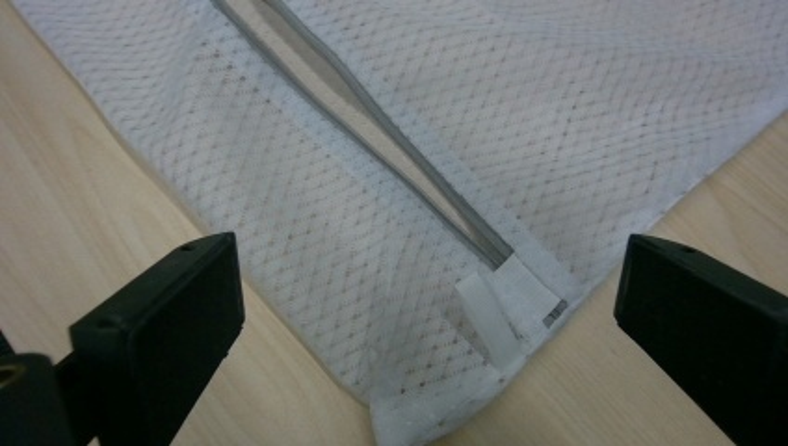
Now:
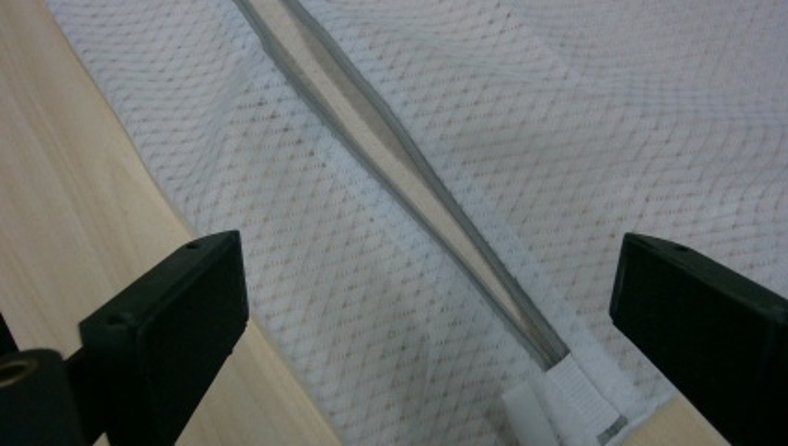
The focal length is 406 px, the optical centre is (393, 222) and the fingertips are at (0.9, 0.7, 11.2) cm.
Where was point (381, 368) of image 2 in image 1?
[347, 284]
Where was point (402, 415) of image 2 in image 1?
[368, 322]
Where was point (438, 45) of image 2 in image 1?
out of view
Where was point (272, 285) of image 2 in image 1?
[238, 214]
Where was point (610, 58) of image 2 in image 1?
[528, 8]
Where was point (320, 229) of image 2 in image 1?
[281, 166]
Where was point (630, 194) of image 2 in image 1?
[554, 116]
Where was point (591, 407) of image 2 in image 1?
[536, 296]
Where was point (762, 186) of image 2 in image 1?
[661, 102]
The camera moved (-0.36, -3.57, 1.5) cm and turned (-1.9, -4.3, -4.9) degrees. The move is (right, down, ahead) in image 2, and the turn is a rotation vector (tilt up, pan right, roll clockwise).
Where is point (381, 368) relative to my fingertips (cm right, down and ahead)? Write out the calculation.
Same point in image 1: (347, 284)
Lens distortion: small
Without the rotation = (347, 284) rotated by (1.9, 4.3, 4.9) degrees = (373, 267)
Disparity in y = 267 − 368 = -101 px
Pixels from centre = 267 − 222 = 45 px
Depth = (focal length × move down − pixels from centre × move ahead) ÷ disparity = (406 × (-3.57) − 45 × 1.5) ÷ (-101) = (-1449.42 − 67.5) ÷ (-101) = -1516.92 ÷ (-101) = 15.0 cm
Right of the camera = (x − centre x) × depth ÷ focal length = (381 − 393) × 15.0 ÷ 406 = -0.4 cm
Down from the camera = (y − centre y) × depth ÷ focal length = (368 − 222) × 15.0 ÷ 406 = 5.4 cm
From the fingertips = (right, down, depth) − fingertips = (-0.4, 5.4, 15.0) − (0.9, 0.7, 11.2) = (-1.3, 4.7, 3.8) cm
Between the fingers? no
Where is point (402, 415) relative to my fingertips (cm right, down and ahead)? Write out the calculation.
Same point in image 1: (368, 322)
Lens distortion: small
Without the rotation = (368, 322) rotated by (1.9, 4.3, 4.9) degrees = (391, 306)
Disparity in y = 306 − 415 = -109 px
Pixels from centre = 306 − 222 = 84 px
Depth = (focal length × move down − pixels from centre × move ahead) ÷ disparity = (406 × (-3.57) − 84 × 1.5) ÷ (-109) = (-1449.42 − 126) ÷ (-109) = -1575.42 ÷ (-109) = 14.5 cm
Right of the camera = (x − centre x) × depth ÷ focal length = (402 − 393) × 14.5 ÷ 406 = 0.3 cm
Down from the camera = (y − centre y) × depth ÷ focal length = (415 − 222) × 14.5 ÷ 406 = 6.9 cm
From the fingertips = (right, down, depth) − fingertips = (0.3, 6.9, 14.5) − (0.9, 0.7, 11.2) = (-0.6, 6.2, 3.3) cm
Between the fingers? no
